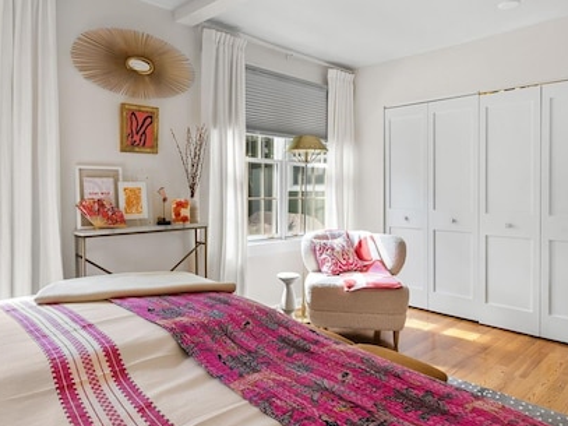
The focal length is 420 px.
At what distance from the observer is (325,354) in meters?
1.28

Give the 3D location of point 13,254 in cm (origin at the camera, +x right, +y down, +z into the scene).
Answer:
(-156, 24, 228)

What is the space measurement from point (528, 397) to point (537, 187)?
177cm

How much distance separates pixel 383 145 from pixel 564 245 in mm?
1830

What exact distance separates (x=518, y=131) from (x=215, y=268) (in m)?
2.83

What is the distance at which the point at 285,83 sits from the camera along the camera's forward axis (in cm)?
411

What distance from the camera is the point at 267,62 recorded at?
393 cm

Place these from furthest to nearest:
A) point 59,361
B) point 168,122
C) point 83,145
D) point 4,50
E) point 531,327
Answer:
point 531,327, point 168,122, point 83,145, point 4,50, point 59,361

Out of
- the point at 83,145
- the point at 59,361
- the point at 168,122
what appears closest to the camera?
the point at 59,361

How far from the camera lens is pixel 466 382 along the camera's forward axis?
2.81 m

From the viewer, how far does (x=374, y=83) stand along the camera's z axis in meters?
4.63

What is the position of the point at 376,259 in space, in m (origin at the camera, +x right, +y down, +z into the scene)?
(0.78, 0.39, 3.74)

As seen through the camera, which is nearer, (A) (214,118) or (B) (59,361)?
(B) (59,361)

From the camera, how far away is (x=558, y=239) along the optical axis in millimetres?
3589

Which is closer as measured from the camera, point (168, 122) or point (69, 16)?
point (69, 16)

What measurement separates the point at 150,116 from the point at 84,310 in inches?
74.6

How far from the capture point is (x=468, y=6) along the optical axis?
10.5 ft

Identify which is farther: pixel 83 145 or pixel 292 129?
pixel 292 129

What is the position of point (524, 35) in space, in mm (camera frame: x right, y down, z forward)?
(2010, -1507, 3669)

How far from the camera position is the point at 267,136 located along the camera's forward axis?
160 inches

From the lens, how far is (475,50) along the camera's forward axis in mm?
3933

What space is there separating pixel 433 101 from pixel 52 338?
3.97 metres

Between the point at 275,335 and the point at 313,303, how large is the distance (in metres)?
1.94
